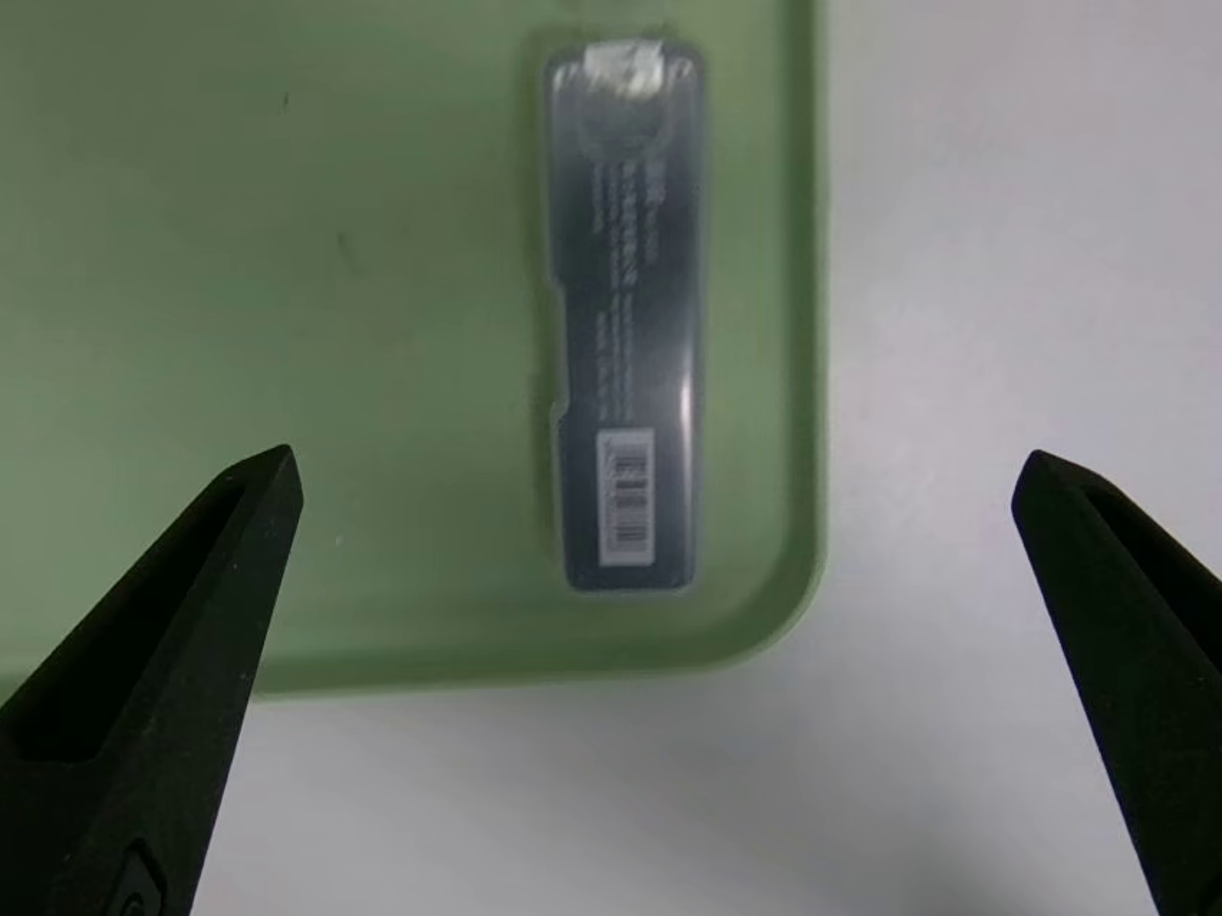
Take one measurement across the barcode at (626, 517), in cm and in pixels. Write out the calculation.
True size ~ 3.4 cm
Edge pixels: (625, 430), (627, 565)
Apparent size = sqrt((627 - 625)**2 + (565 - 430)**2) = 135 px
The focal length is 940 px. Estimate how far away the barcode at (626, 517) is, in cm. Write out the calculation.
Depth = focal length * true size / apparent size = 940 * 3.4 / 135 = 23.7 cm
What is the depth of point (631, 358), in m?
0.210
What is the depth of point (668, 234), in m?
0.200
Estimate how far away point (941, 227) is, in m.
0.214
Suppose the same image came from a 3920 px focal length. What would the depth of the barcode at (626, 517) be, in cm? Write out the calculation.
Depth = focal length * true size / apparent size = 3920 * 3.4 / 135 = 98.7 cm
